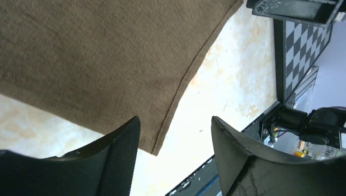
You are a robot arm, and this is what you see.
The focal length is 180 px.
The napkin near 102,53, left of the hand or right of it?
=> Measured against the claw, the napkin near 102,53 lies left.
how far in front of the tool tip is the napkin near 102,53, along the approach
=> Measured along the approach axis, the fingertips are short of the napkin near 102,53 by 4.9 cm.
